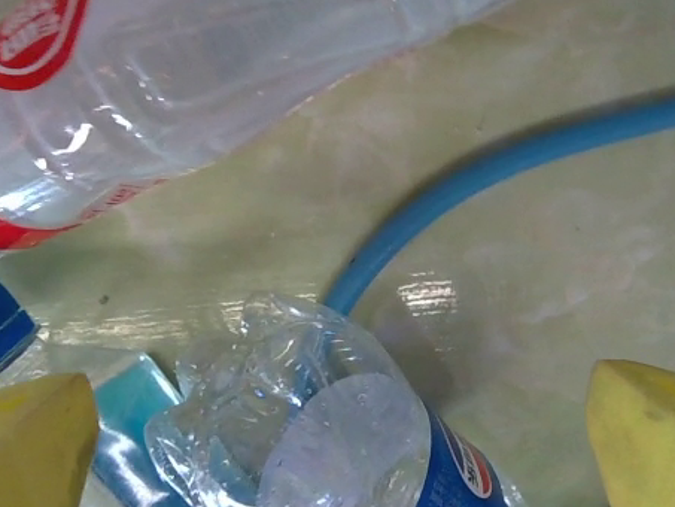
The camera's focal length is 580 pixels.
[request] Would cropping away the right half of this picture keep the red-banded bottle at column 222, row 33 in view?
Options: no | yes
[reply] yes
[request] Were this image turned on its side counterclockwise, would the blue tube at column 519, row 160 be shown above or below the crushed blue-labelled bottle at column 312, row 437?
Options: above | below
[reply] above
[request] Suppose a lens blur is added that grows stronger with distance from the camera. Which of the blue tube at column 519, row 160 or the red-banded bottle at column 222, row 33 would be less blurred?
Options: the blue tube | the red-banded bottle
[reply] the red-banded bottle
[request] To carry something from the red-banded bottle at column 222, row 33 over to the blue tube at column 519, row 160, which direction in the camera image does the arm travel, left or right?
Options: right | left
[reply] right
